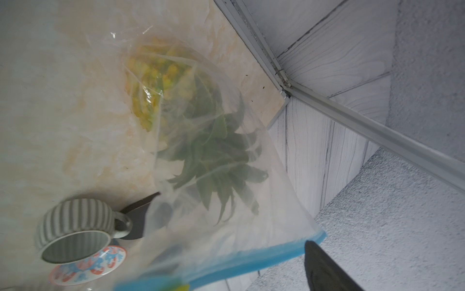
- Give me the side offset to the striped mug near column 76, row 229, measured from the fingertips.
- Left 26 cm
- What is the forward (approach-axis) distance from the jaw tips to the striped mug near column 76, row 229?
- About 12 cm
